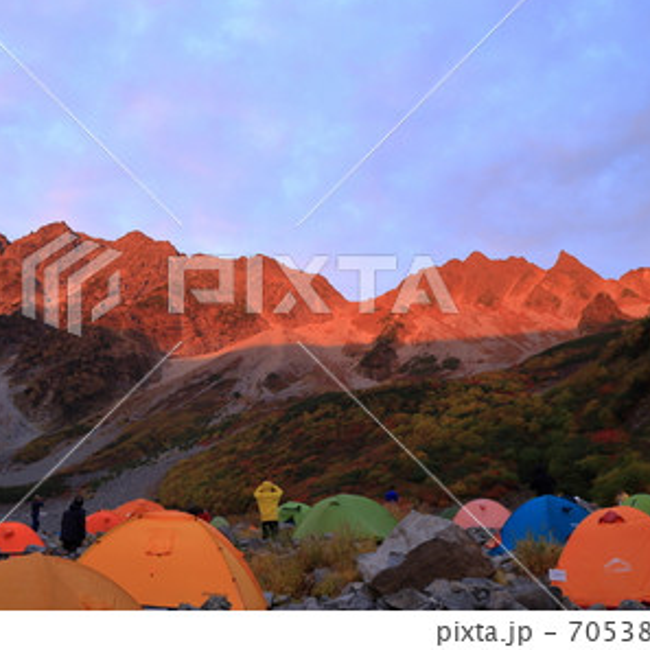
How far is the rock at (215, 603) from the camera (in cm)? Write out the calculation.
Endpoints: (198, 607), (231, 608)
Real size ≈ 31.9 cm
Size in the image = √((231 − 198)² + (608 − 607)²) = 33 px
Focal length ≈ 680 px
Depth = focal length × real size / size in the image = 680 × 31.9 / 33 = 657.3 cm
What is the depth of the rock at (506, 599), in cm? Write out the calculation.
Endpoints: (486, 607), (526, 607)
Real size ≈ 34.0 cm
Size in the image = 526 − 486 = 40 px
Depth = focal length × real size / size in the image = 680 × 34.0 / 40 = 578.0 cm
